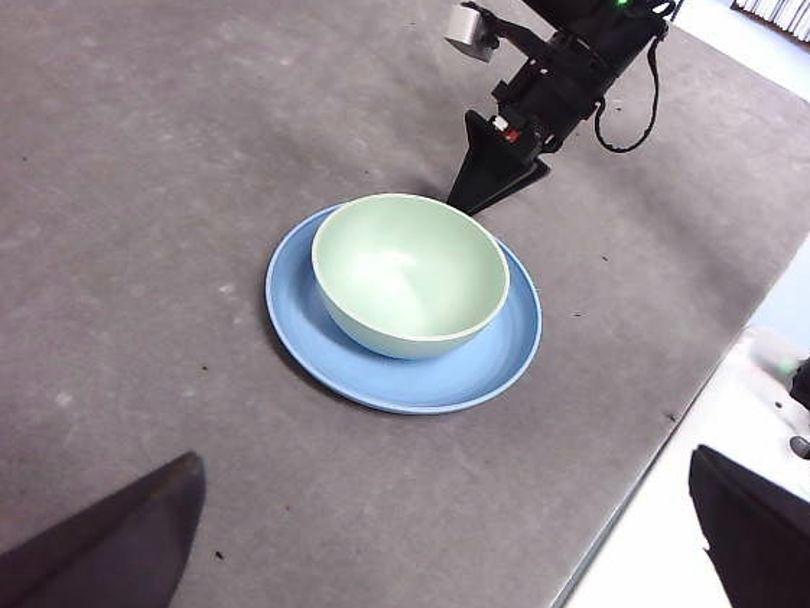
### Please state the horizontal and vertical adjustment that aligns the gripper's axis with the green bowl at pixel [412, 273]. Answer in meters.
Move the gripper 0.031 m left and 0.081 m down.

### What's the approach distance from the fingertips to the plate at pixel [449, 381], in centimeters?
About 30.3 cm, forward only.

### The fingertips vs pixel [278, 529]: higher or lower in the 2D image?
In the 2D image, the fingertips appear higher than pixel [278, 529].

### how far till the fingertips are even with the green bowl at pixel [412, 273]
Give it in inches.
Something like 15.0 in.

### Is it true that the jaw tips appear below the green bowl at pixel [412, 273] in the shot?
Yes.

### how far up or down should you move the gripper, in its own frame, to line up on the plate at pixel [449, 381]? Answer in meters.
For the arm to point straight at the plate at pixel [449, 381], its up/down shift in the gripper's frame is 0.135 m down.

